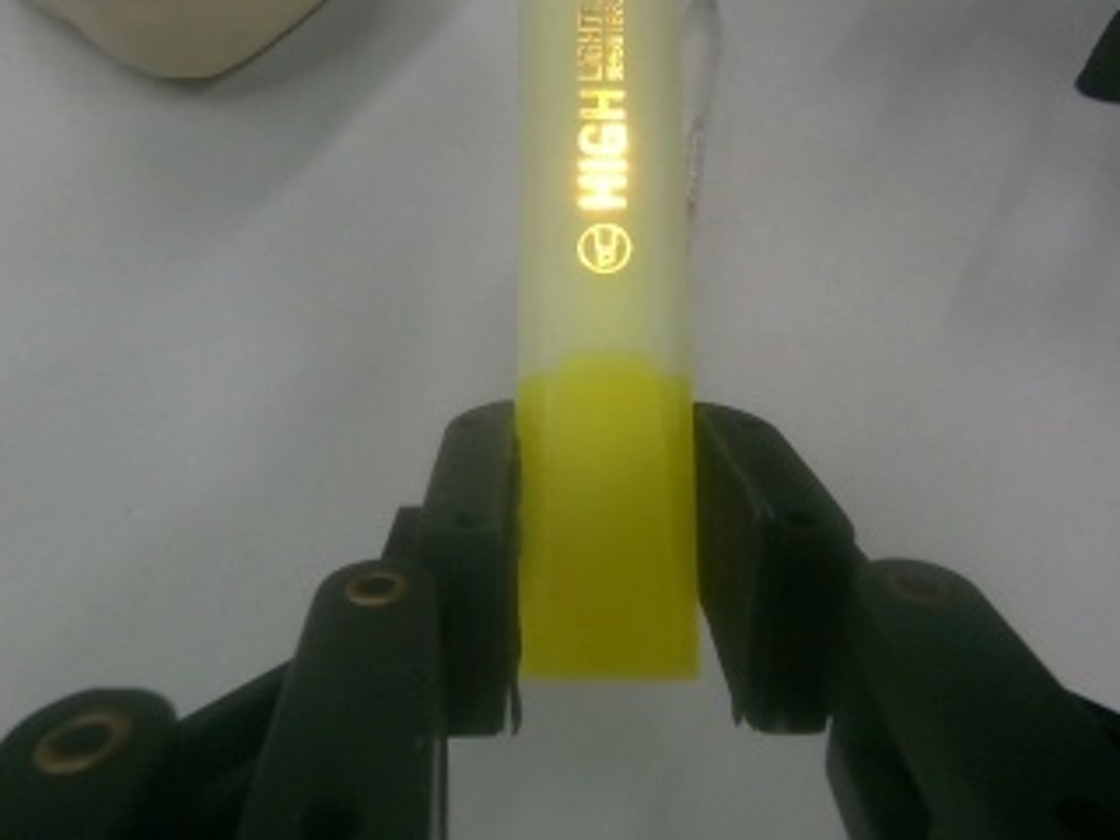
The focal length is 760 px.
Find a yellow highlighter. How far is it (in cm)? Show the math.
Pixel: (607, 386)
Edge pixels: (519, 339), (687, 339)
Size in the image = 687 - 519 = 168 px
Real size ≈ 2.0 cm
Depth = focal length × real size / size in the image = 760 × 2.0 / 168 = 9.0 cm
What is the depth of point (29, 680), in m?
0.134
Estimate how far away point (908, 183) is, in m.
0.204
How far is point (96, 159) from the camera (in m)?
0.172
